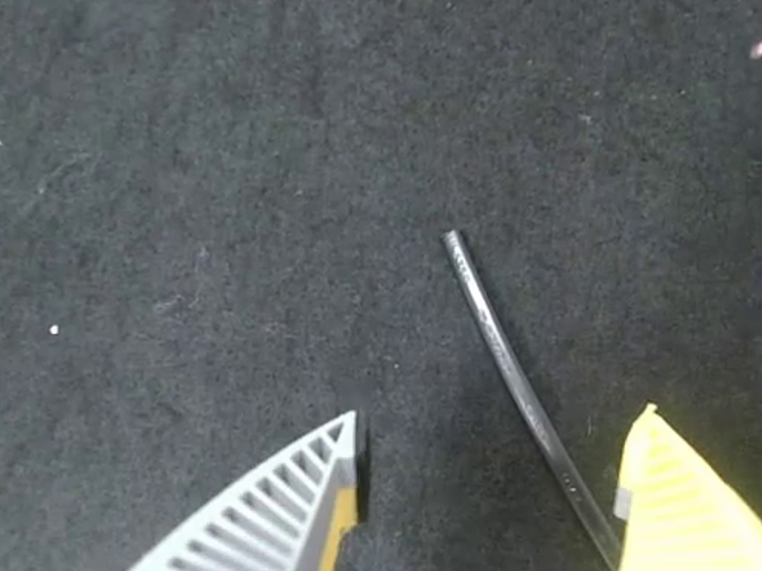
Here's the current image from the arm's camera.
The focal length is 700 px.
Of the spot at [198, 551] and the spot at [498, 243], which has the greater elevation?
spot at [198, 551]
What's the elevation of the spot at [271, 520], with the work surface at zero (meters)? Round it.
0.06
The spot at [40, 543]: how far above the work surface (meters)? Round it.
0.00
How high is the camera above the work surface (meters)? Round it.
0.16
